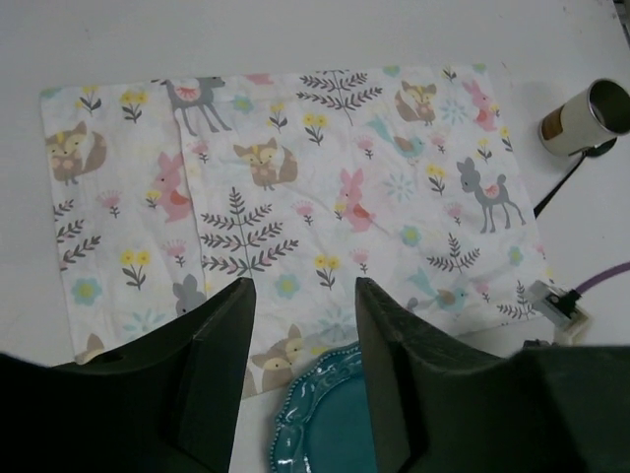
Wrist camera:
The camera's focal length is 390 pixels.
the spot at pixel (392,236) or the spot at pixel (121,282) in front = the spot at pixel (121,282)
the spot at pixel (37,91) camera depth = 0.390 m
the spot at pixel (328,185) z-depth = 0.448 m
the spot at pixel (230,240) range from camera = 0.408 m
depth reading for the spot at pixel (288,256) = 0.420 m
distance from camera to the spot at pixel (160,100) = 0.419 m
